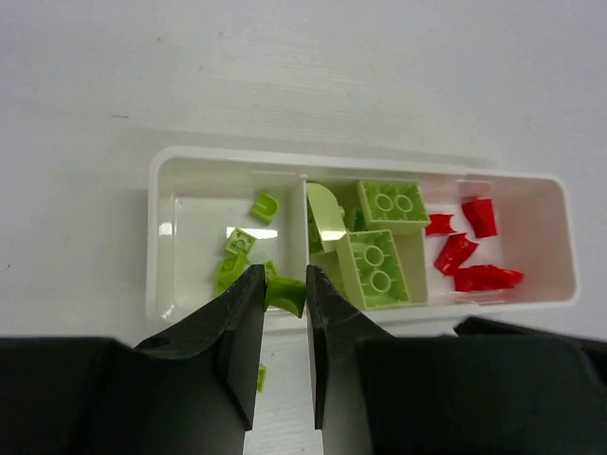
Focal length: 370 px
### In a mirrored, selfie-style preview of this shot, which way from the tiny green lego located at x=393, y=206 is the small lime-green lego located at x=264, y=210: left or right?
Right.

### Dragging the mouse pointer from the tiny green lego located at x=393, y=206 to the small green lego located at x=241, y=242 in this image, which way would it move, right or left?
Left.

